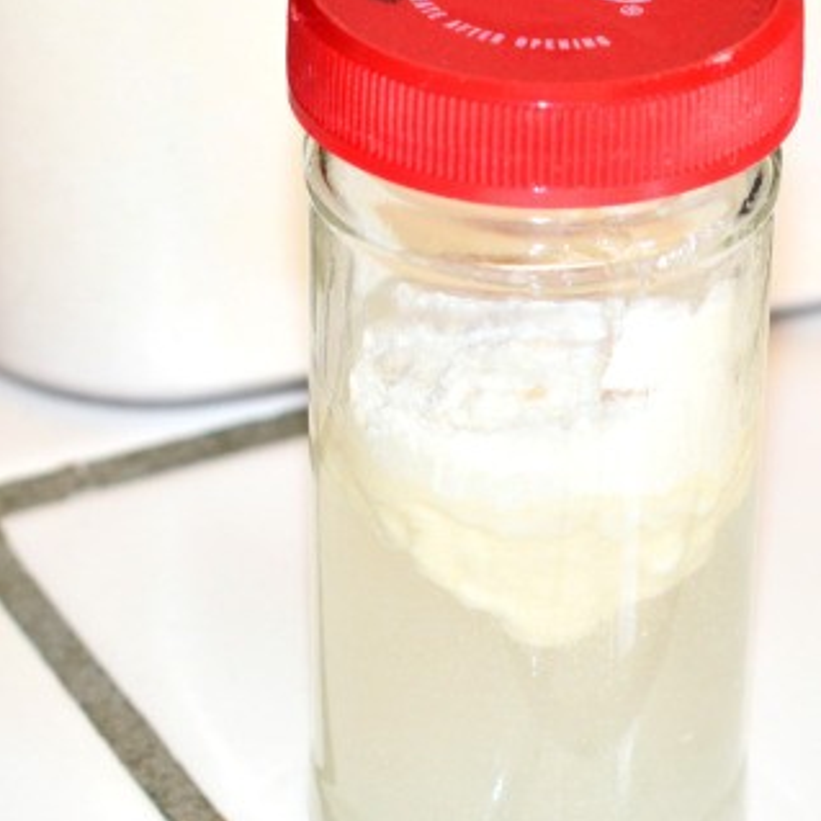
How distant is the cloudy liquid in jar at (536, 606) from the flour in jar at (549, 446)? I need it in m. 0.024 m
From the camera, how far is the cloudy liquid in jar at (536, 606)? I need it in m. 0.524 m
Can you measure the red plastic lid at (546, 42) to the spot at (73, 6)? I need it in m. 0.123 m
Distance from the glass jar at (539, 397) to the spot at (3, 101)? I need it in m. 0.134 m
Find out if the flour in jar at (549, 446) is farther than 0.2 m from the camera
True or false? true
From this vantage point, how far off is the glass jar at (539, 397)? I need it in m. 0.511 m
How far away from the viewer does the spot at (801, 546) sit? I need it in m. 0.627 m
Checking: how far is the red plastic lid at (546, 42) from my camera right now? I need it in m. 0.496 m
